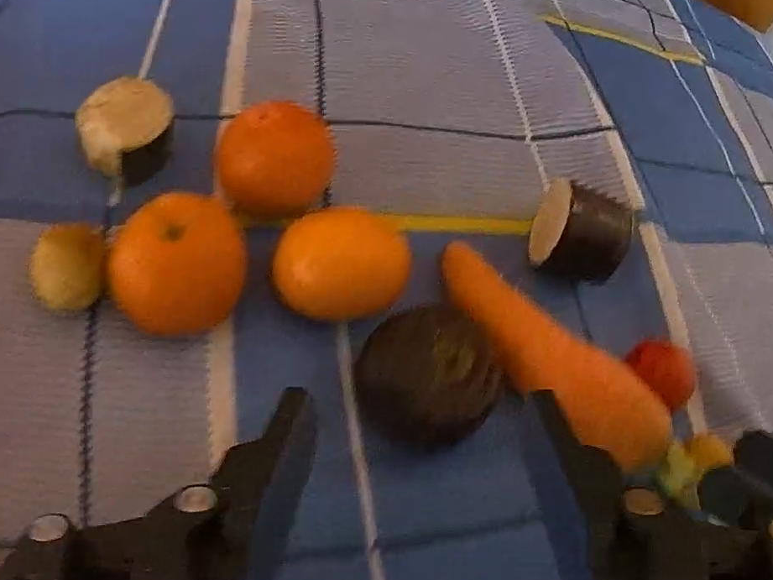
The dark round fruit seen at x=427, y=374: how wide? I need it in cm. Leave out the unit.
4.0
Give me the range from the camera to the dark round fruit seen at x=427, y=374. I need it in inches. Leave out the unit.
5.5
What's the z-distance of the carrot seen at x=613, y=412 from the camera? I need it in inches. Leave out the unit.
5.8
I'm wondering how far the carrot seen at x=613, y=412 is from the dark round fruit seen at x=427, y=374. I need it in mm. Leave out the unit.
61
